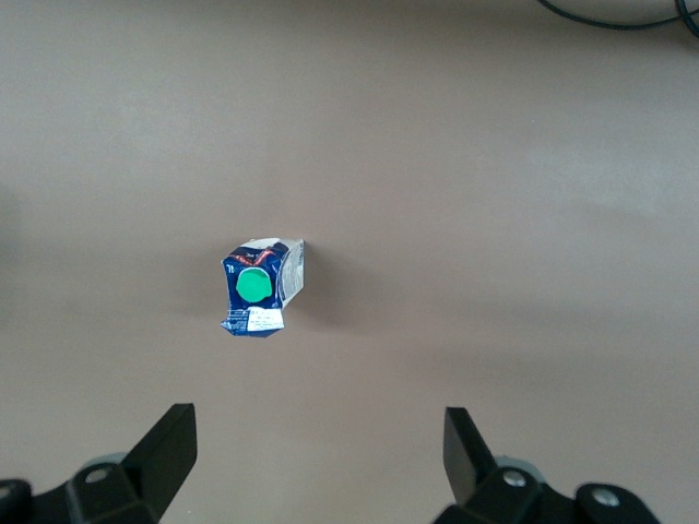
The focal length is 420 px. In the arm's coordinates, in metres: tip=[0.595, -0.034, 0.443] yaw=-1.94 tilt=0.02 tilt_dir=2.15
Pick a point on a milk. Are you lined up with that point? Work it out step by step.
Milk: pixel (260, 289)
Where the gripper would land: (344, 265)
Offset right in the picture ≈ -0.076 m
Offset up in the picture ≈ 0.005 m (as if seen from straight overhead; perspective puts the point's pixel below the landing spot)
Picture right, in the arm's axes = (cos(yaw), sin(yaw)) = (cos(-1.94), sin(-1.94)) = (-0.361, -0.933)
Picture up, in the arm's axes = (-sin(yaw), cos(yaw)) = (0.933, -0.361)
Move = offset right · picture right + offset up · picture up = -0.076 · (-0.361, -0.933) + 0.005 · (0.933, -0.361) = (0.032, 0.069) m
Goal = tip + move = (0.595, -0.034) + (0.032, 0.069) = (0.627, 0.035) m
Distance to move = √(0.032² + 0.069²) = 0.076 m
Lined up (within 0.02 m)? 0.076 ≥ 0.02, so no
